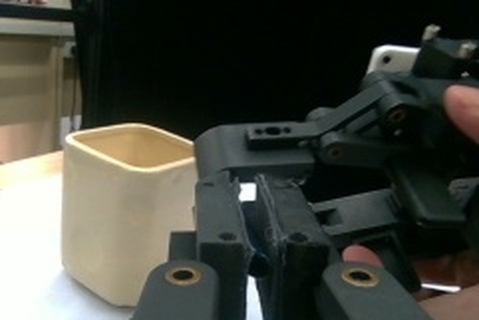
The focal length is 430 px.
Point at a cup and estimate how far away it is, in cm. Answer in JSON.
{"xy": [122, 211], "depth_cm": 27.3}
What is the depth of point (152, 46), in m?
1.320
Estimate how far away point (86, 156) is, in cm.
27.6
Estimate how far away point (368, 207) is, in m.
0.182
